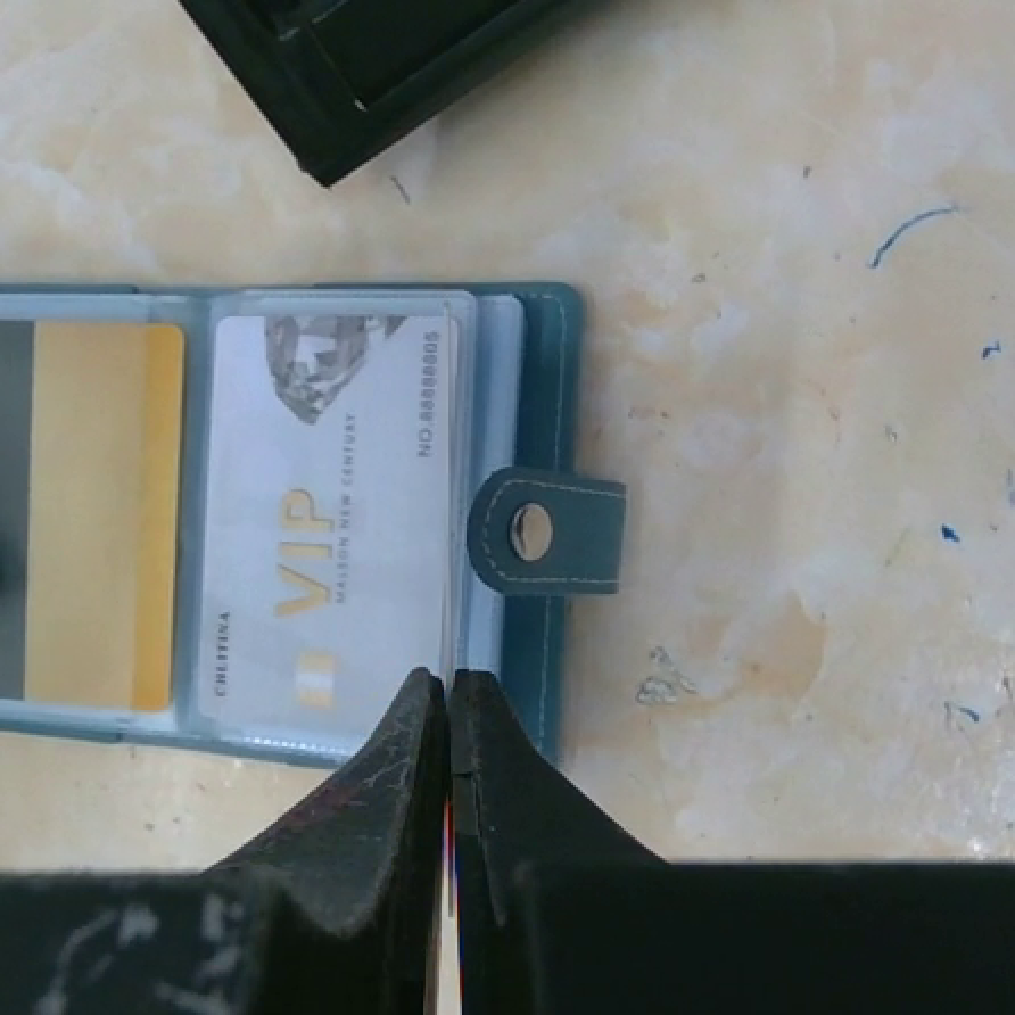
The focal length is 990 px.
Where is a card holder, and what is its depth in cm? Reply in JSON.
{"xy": [89, 647], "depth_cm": 22.1}
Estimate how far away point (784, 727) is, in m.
0.194
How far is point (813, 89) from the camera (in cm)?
19.3
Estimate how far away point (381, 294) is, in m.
0.200
